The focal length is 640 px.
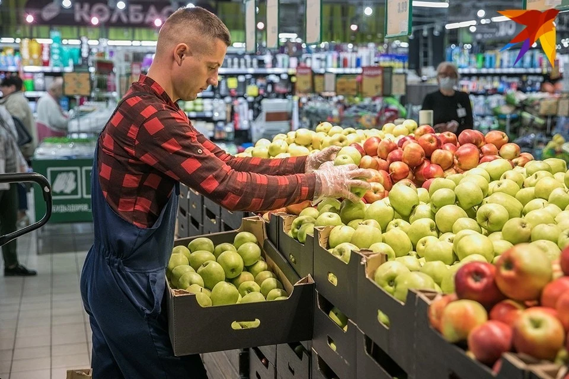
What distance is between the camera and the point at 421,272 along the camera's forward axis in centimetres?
177

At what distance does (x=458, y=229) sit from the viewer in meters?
2.11

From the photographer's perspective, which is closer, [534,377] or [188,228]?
[534,377]

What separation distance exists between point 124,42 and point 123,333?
428 inches

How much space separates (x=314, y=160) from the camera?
2695 millimetres

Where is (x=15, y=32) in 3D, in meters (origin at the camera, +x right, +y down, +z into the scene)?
(-4.86, -2.84, 11.56)

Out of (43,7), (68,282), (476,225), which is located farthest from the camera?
(43,7)

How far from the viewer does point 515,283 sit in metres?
1.33

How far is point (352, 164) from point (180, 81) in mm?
712

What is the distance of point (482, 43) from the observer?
566 inches

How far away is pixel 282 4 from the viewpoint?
12.6 meters

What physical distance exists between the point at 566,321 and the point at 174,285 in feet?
5.30

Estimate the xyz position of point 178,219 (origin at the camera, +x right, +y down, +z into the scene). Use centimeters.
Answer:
(-82, 24, 494)

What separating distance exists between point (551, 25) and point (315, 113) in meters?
7.42

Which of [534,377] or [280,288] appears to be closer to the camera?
[534,377]

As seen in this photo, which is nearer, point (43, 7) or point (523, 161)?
point (523, 161)

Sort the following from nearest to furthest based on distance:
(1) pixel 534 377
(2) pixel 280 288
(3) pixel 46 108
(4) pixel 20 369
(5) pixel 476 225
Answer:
(1) pixel 534 377
(5) pixel 476 225
(2) pixel 280 288
(4) pixel 20 369
(3) pixel 46 108

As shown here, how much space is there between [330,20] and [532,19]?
1026 cm

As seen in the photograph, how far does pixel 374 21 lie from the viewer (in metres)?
12.6

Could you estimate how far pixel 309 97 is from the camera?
36.6 ft

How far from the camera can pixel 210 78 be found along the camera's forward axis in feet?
7.82

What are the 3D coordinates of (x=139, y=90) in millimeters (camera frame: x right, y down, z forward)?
(-522, -357, 2305)

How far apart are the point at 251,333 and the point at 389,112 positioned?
292 inches
